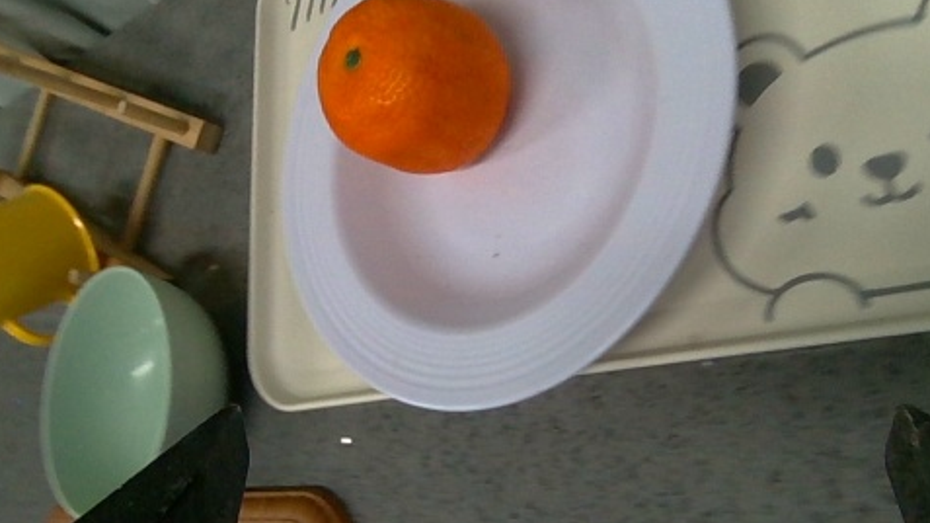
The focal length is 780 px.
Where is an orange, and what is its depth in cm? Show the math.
Pixel: (414, 75)
Edges: (326, 46), (503, 117)
Span in pixels = sqrt((503 - 326)^2 + (117 - 46)^2) = 191 px
Real span: about 7.7 cm
Distance = focal length * real span / span in pixels = 780 * 7.7 / 191 = 31.4 cm
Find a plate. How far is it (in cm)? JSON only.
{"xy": [474, 285], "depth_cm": 33.2}
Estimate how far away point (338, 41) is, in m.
0.310
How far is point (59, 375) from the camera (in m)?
0.448
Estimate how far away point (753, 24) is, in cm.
27.1
